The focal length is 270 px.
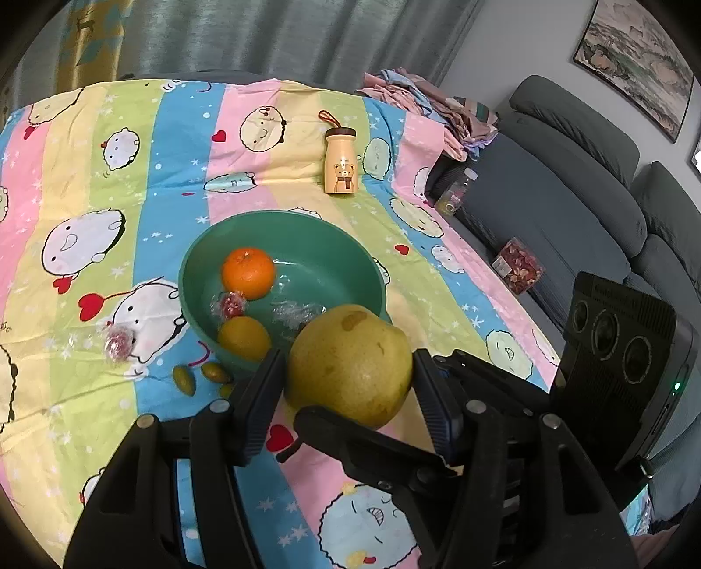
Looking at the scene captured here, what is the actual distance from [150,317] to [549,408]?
35.8 cm

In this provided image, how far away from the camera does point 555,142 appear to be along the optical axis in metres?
0.616

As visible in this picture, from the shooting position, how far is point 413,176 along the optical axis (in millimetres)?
699

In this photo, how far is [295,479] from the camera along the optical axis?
0.612 feet

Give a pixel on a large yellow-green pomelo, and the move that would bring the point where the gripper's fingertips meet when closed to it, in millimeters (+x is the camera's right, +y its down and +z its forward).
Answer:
[351,363], offset (0, -6, -35)

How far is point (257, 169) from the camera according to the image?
465 mm

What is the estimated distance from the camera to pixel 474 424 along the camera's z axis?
0.067 meters

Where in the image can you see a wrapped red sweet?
(117,344)

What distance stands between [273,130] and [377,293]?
38.6cm

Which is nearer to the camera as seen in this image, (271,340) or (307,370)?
(307,370)

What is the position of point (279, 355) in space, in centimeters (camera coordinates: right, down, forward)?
(-3.0, 2.9, 10.6)

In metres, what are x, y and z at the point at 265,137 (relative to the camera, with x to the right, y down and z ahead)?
(-0.163, -0.281, 0.432)

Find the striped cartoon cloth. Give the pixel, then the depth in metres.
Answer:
(145, 145), 0.314 metres

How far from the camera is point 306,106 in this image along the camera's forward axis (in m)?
0.459

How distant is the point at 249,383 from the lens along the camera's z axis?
8.8 cm

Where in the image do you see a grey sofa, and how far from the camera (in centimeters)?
(570, 197), 59.8 centimeters

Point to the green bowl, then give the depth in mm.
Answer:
[281, 219], 312 mm

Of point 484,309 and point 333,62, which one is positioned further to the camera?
point 333,62

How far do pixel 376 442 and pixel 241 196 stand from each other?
1.497 ft

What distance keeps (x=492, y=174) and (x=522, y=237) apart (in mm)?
215

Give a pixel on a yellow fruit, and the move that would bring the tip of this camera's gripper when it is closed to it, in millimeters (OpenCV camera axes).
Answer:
[243,337], offset (-95, 11, 91)

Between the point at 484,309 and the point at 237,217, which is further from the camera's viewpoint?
the point at 484,309

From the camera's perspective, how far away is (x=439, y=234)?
61.0 cm
